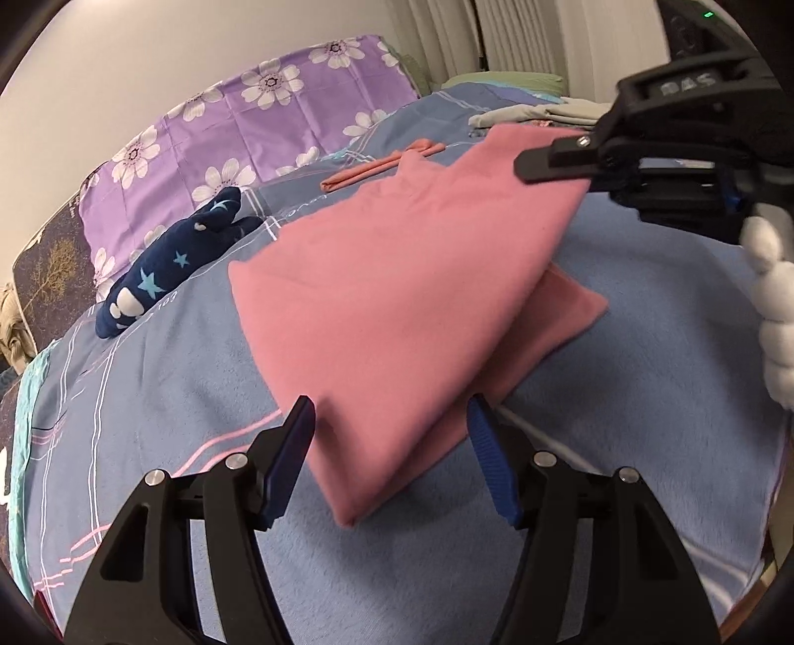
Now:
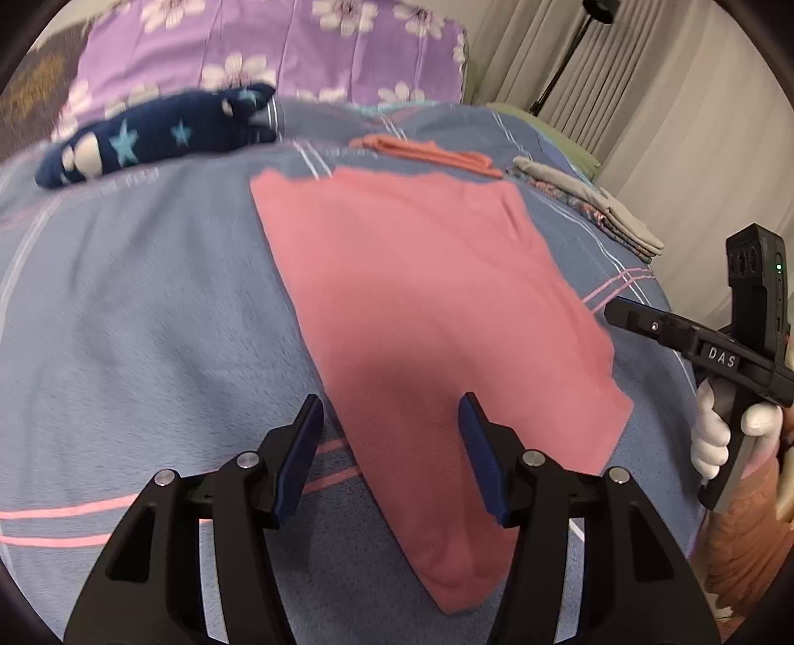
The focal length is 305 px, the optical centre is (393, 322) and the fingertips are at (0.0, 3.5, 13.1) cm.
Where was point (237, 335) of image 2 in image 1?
[230, 368]
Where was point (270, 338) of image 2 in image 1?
[244, 363]
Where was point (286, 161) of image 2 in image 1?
[256, 240]
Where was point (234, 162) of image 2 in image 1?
[223, 260]
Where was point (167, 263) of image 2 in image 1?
[188, 344]
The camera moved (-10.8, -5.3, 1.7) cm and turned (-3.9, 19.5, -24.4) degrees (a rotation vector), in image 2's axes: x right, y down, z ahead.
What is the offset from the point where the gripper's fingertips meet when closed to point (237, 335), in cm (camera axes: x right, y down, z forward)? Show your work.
In image 1: (230, 368)
Lens distortion: too large to triangulate
Depth ≈ 12.9 cm
Right of the camera ≈ -7.3 cm
Down from the camera ≈ 0.6 cm
Offset = (right, down, depth) − fingertips = (-7.3, 0.6, 12.9) − (0.0, 3.5, 13.1) = (-7.3, -2.9, -0.2) cm
Between the fingers? no
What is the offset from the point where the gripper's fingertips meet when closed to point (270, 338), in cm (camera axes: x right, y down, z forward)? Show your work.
In image 1: (244, 363)
Lens distortion: too large to triangulate
Depth ≈ 13.3 cm
Right of the camera ≈ -5.7 cm
Down from the camera ≈ 0.7 cm
Offset = (right, down, depth) − fingertips = (-5.7, 0.7, 13.3) − (0.0, 3.5, 13.1) = (-5.7, -2.8, 0.2) cm
Between the fingers? no
